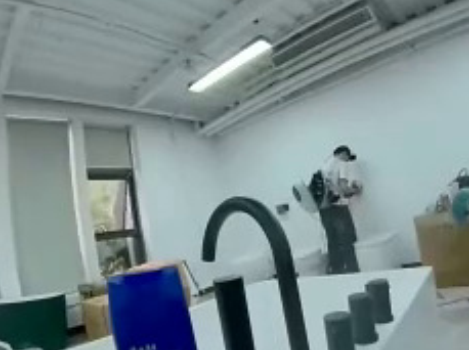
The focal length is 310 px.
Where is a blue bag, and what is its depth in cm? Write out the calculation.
Position in the image: (154, 322)
Edge pixels: (110, 328), (190, 317)
Size in the image = √((190 - 110)² + (328 - 317)²) = 81 px
Actual size ≈ 5.6 cm
Distance from the camera = focal length × actual size / size in the image = 310 × 5.6 / 81 = 21.4 cm
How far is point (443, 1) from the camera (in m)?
2.73
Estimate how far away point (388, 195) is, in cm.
335.7
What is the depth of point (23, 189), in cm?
298.5
